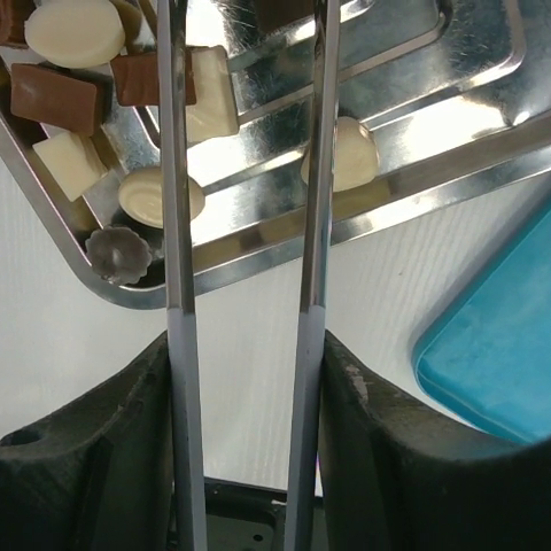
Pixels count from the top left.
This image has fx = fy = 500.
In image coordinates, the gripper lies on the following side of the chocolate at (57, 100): right.
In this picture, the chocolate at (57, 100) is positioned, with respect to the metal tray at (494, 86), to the left.
